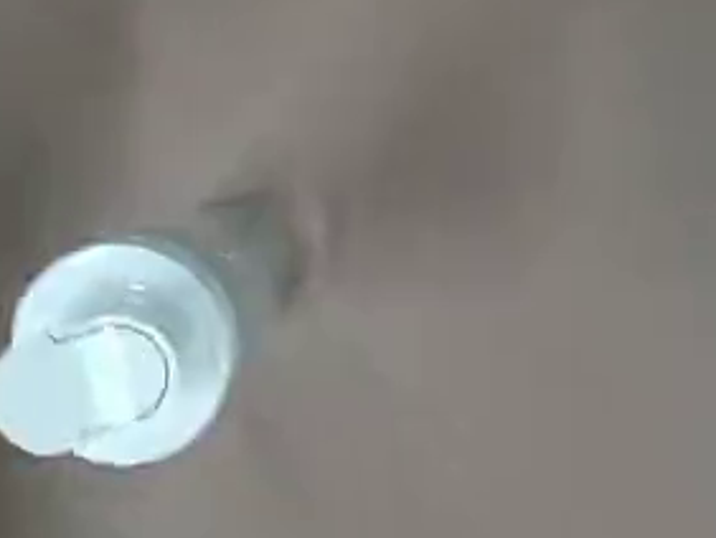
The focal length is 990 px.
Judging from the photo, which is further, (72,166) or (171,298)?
(72,166)

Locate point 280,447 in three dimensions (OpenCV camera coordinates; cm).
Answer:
(-3.9, 8.9, 49.1)

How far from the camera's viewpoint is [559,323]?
19.10 inches

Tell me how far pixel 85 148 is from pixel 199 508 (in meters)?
0.191

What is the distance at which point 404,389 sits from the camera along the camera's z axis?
488 millimetres

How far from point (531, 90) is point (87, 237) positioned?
0.742ft

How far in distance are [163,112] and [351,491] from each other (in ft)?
0.686

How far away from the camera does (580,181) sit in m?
0.478

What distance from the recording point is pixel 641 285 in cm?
48.3

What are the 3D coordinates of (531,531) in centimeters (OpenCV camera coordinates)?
(8.4, 12.9, 49.6)

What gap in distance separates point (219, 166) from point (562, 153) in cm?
16.3

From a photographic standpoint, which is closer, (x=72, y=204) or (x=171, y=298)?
(x=171, y=298)

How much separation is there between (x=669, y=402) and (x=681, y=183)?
0.104 meters

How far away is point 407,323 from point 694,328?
134 mm

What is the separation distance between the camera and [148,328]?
0.747ft

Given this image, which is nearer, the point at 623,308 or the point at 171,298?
the point at 171,298

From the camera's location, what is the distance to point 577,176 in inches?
18.81

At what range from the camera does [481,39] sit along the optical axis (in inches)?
18.53

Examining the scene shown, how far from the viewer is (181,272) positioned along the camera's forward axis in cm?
25.8

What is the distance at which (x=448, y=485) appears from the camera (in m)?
0.493

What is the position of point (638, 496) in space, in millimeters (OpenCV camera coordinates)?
(134, 110, 494)
